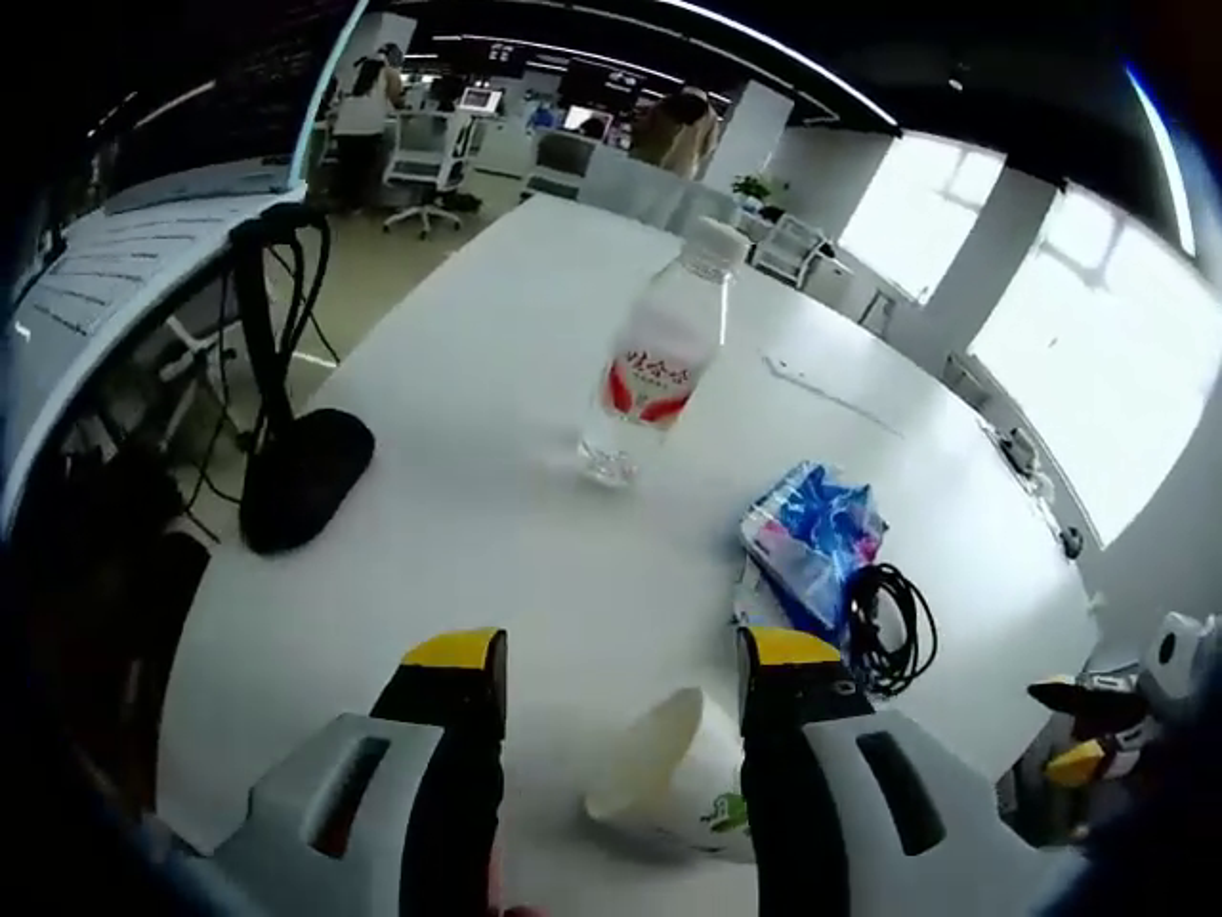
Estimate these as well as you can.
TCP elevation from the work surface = 0.08 m
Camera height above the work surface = 0.20 m
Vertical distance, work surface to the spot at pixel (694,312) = 0.13 m
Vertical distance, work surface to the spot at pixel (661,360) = 0.10 m
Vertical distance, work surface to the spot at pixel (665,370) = 0.10 m
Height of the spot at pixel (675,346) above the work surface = 0.11 m
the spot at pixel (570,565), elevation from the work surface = 0.00 m
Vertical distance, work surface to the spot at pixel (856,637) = 0.02 m
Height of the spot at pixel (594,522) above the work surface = 0.00 m
